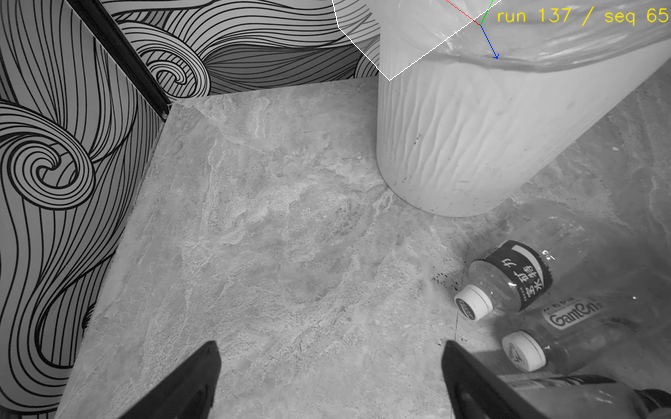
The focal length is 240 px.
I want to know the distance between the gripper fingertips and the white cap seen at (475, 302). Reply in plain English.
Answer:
I estimate 21.9 centimeters.
